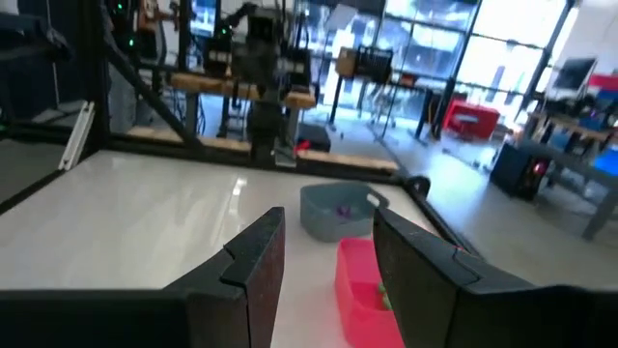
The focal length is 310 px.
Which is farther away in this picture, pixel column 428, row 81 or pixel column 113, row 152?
pixel column 428, row 81

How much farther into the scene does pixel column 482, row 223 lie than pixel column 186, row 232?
about 2.207 m

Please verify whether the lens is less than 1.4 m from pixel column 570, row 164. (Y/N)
N

